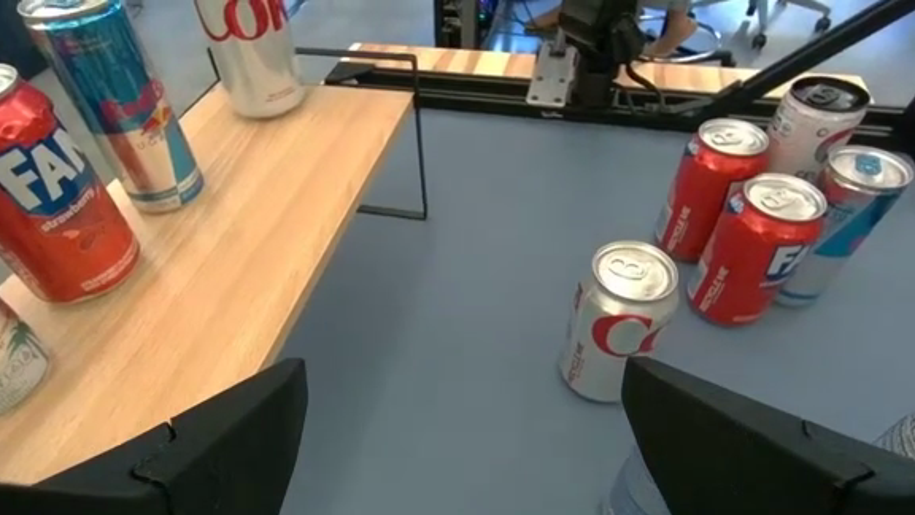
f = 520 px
Suppose each object is pasted where the other one was. Is the silver-and-red Coke can at [626, 296] now to the right or left of the silver-topped can at [866, 177]?

right

In pixel coordinates where y counts downward from the top row, which of the silver-topped can at [866, 177] or the silver-and-red Coke can at [626, 296] has the larger y value?

the silver-and-red Coke can

If the image were cropped to keep only x >= width / 2, would the silver-topped can at [866, 177] be cut out?

no

Suppose the blue can at [83, 32] stays put and the silver-and-red Coke can at [626, 296] is blown away from it. Would the silver-and-red Coke can at [626, 296] drift to the right in the photo?

yes

Reading the picture as a north-up map, is the silver-topped can at [866, 177] further south than the blue can at [83, 32]?

yes

Is the strip of image to the left of the blue can at [83, 32] narrower than the strip to its right?

yes

